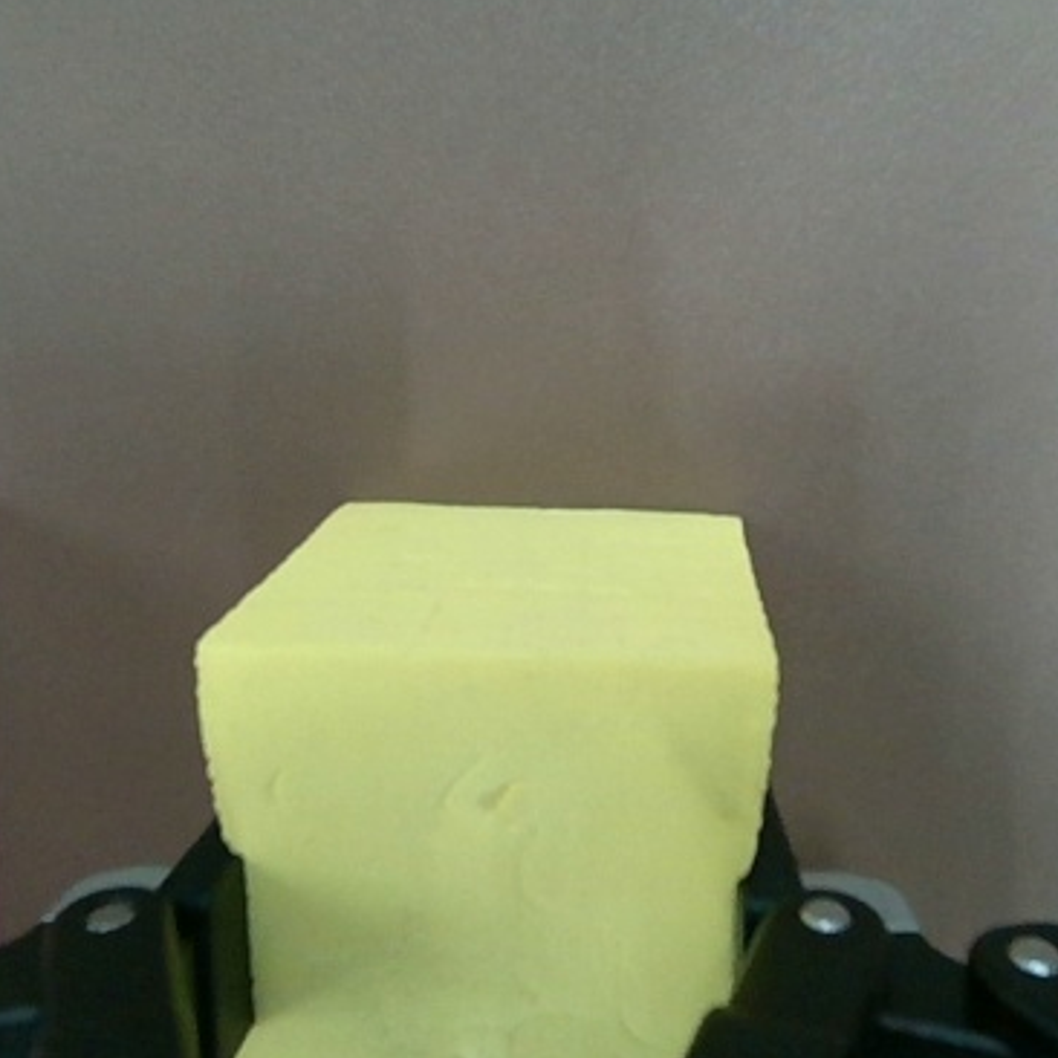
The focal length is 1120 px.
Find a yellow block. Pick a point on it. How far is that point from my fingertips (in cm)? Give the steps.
Where the fingertips would meet: at (508, 852), depth ~ 16.4 cm
Yellow block: at (489, 721), depth ~ 11.8 cm
Ahead = object depth - fingertip depth = 11.8 - 16.4 = -4.6 cm
Right of the fingertips ~ 0.1 cm
Down from the fingertips ~ -3.1 cm
Distance = sqrt(ahead**2 + right**2 + down**2) = sqrt((-4.6)**2 + 0.1**2 + (-3.1)**2) = 5.5 cm
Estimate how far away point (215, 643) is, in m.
0.118
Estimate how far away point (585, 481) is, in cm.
17.4
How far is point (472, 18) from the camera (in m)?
0.163
